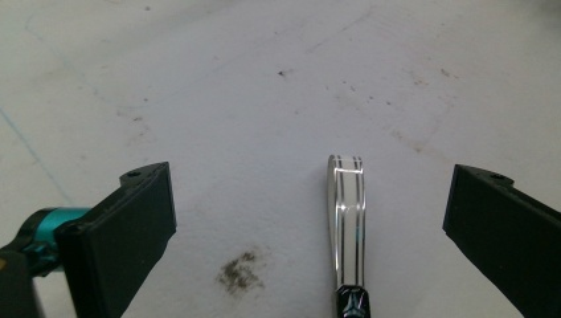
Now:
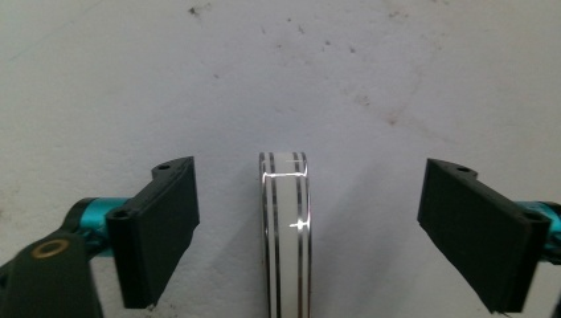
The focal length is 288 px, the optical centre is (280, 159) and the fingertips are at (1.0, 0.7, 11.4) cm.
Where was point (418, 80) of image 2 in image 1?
[437, 125]
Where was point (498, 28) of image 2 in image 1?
[496, 95]
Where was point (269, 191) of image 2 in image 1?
[338, 181]
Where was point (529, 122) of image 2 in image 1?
[524, 159]
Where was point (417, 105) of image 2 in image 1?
[436, 140]
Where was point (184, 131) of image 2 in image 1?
[275, 144]
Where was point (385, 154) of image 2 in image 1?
[414, 171]
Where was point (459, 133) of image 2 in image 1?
[469, 161]
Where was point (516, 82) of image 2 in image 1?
[512, 131]
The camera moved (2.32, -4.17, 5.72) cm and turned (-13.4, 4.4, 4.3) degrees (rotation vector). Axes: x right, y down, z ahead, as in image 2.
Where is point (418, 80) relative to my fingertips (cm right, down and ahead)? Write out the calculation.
In image 1: (437, 125)
Lens distortion: small
Without the rotation = (437, 125) rotated by (13.4, -4.4, -4.3) degrees = (412, 45)
Disparity in y = 45 - 80 = -35 px
Pixels from centre = 45 - 159 = -114 px
Depth = (focal length × move down - pixels from centre × move ahead) / disparity = (288 × (-4.17) - (-114) × 5.72) / (-35) = (-1200.96 - (-652.08)) / (-35) = -548.88 / (-35) = 15.7 cm
Right of the camera = (x - centre x) × depth / focal length = (418 - 280) × 15.7 / 288 = 7.5 cm
Down from the camera = (y - centre y) × depth / focal length = (80 - 159) × 15.7 / 288 = -4.3 cm
From the fingertips = (right, down, depth) - fingertips = (7.5, -4.3, 15.7) - (1.0, 0.7, 11.4) = (6.5, -5.0, 4.3) cm
Between the fingers? no
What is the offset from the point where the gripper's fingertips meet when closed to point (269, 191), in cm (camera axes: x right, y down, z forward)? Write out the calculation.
In image 1: (338, 181)
Lens distortion: small
Without the rotation = (338, 181) rotated by (13.4, -4.4, -4.3) degrees = (315, 110)
Disparity in y = 110 - 191 = -81 px
Pixels from centre = 110 - 159 = -49 px
Depth = (focal length × move down - pixels from centre × move ahead) / disparity = (288 × (-4.17) - (-49) × 5.72) / (-81) = (-1200.96 - (-280.28)) / (-81) = -920.68 / (-81) = 11.4 cm
Right of the camera = (x - centre x) × depth / focal length = (269 - 280) × 11.4 / 288 = -0.4 cm
Down from the camera = (y - centre y) × depth / focal length = (191 - 159) × 11.4 / 288 = 1.3 cm
From the fingertips = (right, down, depth) - fingertips = (-0.4, 1.3, 11.4) - (1.0, 0.7, 11.4) = (-1.4, 0.6, 0.0) cm
Between the fingers? yes
